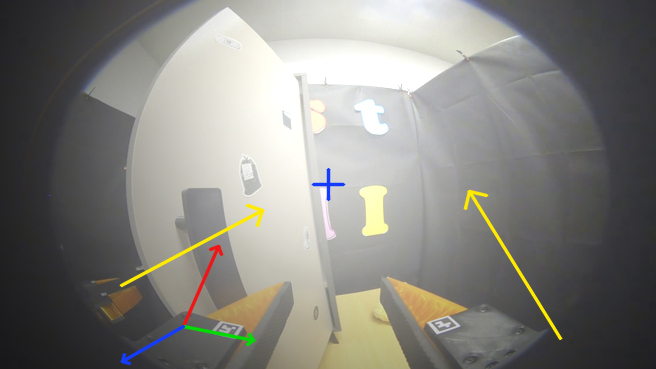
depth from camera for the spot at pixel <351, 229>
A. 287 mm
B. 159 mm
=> A
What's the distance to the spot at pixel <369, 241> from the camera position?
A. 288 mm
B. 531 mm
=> A
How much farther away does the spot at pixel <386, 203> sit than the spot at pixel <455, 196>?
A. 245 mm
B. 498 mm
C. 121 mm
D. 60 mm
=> D
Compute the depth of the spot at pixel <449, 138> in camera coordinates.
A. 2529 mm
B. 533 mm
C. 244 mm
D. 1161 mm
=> C
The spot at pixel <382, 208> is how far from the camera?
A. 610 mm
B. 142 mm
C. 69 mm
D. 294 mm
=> D
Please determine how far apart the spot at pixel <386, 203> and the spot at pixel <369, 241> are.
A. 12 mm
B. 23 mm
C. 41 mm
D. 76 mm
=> D
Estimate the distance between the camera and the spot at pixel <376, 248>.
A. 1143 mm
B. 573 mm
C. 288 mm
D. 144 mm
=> C
